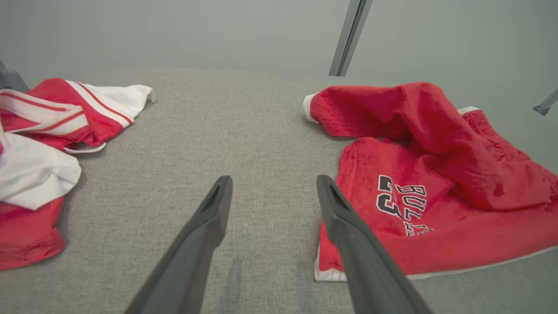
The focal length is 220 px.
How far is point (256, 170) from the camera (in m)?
0.213
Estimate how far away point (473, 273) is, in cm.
17.2
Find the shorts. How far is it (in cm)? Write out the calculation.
Position in the image: (436, 188)
Endpoints: (419, 82), (454, 271)
Apparent size = √((454 − 419)² + (271 − 82)²) = 192 px
True size ≈ 16.0 cm
Depth = focal length × true size ÷ apparent size = 220 × 16.0 ÷ 192 = 18.3 cm
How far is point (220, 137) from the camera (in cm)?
24.4
